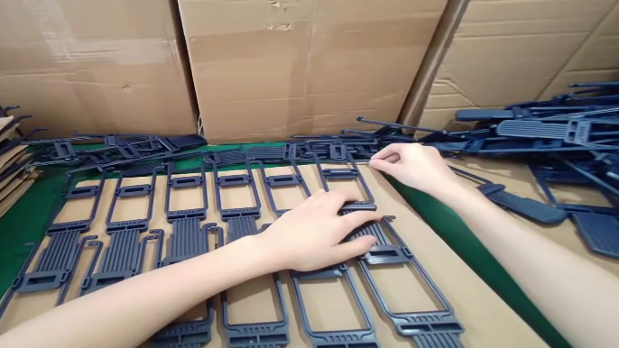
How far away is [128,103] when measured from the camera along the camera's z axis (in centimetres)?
43.7

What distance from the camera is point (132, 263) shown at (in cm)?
27.3

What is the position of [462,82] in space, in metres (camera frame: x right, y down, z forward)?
(0.228, -0.194, 0.514)

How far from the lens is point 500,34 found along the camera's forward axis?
46.0 cm

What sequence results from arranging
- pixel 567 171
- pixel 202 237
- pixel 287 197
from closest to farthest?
1. pixel 202 237
2. pixel 287 197
3. pixel 567 171

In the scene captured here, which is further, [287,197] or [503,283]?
[287,197]

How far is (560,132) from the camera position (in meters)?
0.473

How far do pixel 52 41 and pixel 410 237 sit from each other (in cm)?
59.1

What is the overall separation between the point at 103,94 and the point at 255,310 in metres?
0.479

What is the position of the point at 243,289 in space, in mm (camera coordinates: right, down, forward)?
(-65, 146, 274)

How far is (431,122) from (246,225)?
40.2 cm

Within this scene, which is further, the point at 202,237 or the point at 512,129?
the point at 512,129

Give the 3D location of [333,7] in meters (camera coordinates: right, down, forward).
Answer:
(0.029, -0.294, 0.381)

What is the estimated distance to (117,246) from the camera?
0.936 feet

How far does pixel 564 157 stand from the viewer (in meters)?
0.485

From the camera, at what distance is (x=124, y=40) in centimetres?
35.1

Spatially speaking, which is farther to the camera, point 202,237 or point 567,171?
point 567,171

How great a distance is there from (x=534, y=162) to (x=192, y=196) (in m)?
0.484

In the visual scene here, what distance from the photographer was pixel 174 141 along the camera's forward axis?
0.481m

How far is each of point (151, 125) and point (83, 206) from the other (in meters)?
0.246

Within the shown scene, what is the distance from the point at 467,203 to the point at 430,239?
0.064 meters

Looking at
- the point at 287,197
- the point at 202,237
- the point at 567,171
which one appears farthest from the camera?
the point at 567,171

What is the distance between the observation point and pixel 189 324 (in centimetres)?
23.3
